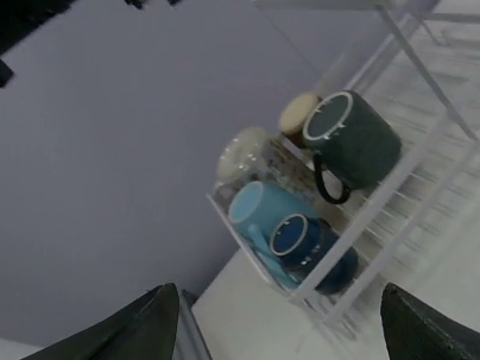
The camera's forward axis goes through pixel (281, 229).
> Compute the position of the light blue cup relative to the camera in centimetres. Axis convention: x right, y down, z forward.
(-2.0, -2.7, 51.3)
> Give me the signed offset of the dark grey mug from the camera along each of the axes x right, y down, z forward, in centimetres.
(8.2, -9.5, 52.0)
